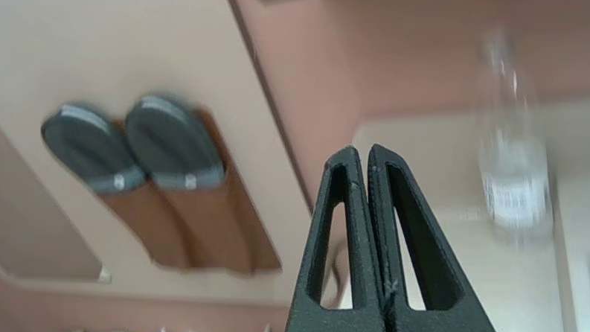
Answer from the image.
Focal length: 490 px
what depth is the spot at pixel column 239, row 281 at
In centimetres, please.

Looks like 86.8 centimetres.

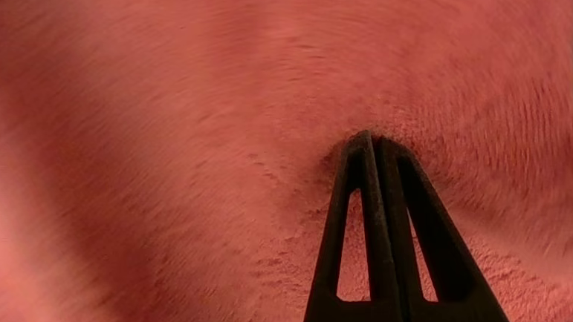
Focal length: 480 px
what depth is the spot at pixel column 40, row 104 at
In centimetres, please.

Looks like 14.8 centimetres.

